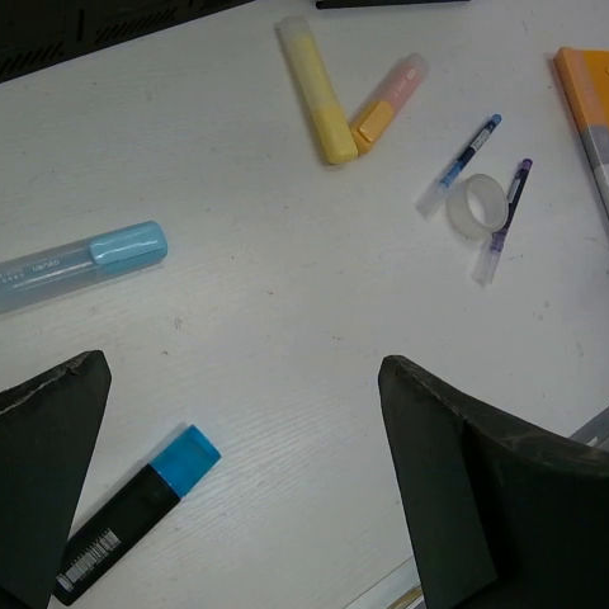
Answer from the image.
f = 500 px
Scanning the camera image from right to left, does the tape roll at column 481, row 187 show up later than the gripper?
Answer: no
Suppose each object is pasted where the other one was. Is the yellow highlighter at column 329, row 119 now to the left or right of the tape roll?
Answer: right
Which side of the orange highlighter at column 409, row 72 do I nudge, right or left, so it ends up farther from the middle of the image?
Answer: left
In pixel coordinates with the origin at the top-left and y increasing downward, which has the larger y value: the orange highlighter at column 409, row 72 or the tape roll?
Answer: the tape roll
